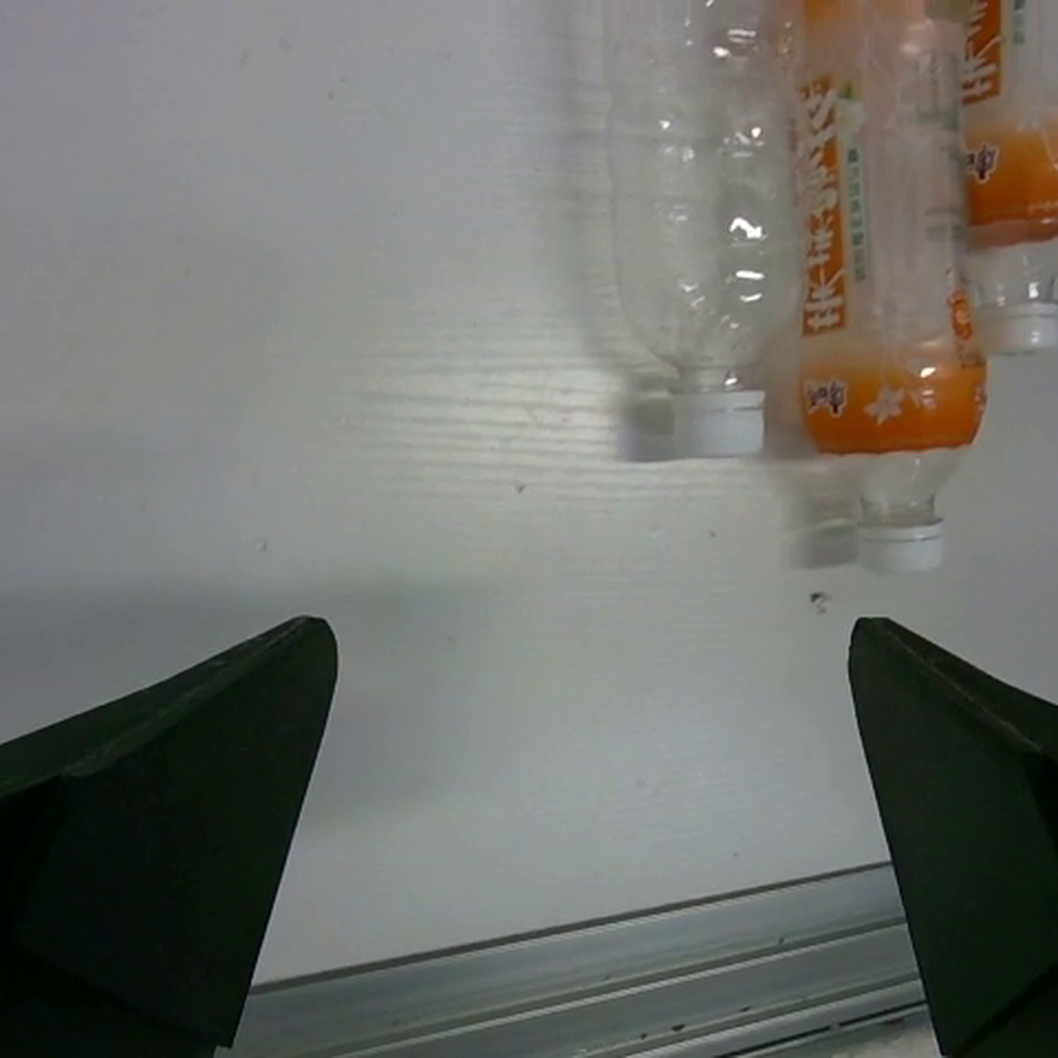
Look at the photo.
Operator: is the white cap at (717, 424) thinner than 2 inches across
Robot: Yes.
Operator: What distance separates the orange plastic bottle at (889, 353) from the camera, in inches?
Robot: Roughly 11 inches.
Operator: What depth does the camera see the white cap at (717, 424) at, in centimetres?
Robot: Roughly 28 centimetres.
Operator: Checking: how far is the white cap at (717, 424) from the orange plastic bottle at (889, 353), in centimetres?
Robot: Roughly 6 centimetres.
